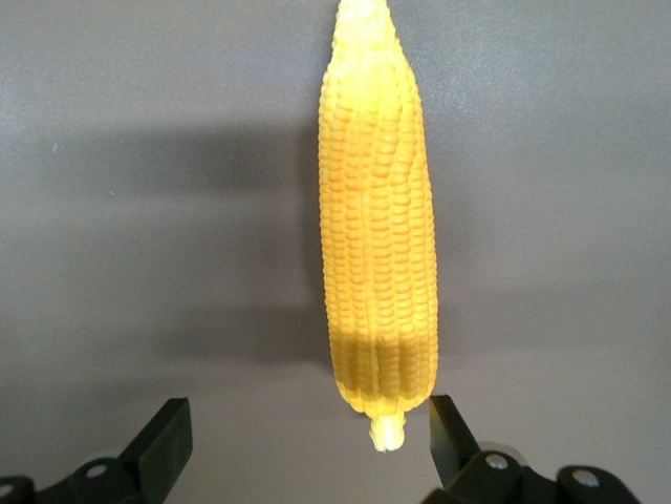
Prompt: In 3D, how far are the fingertips from the cob? Report lengths in centimeters.
Response: around 8.2 centimeters

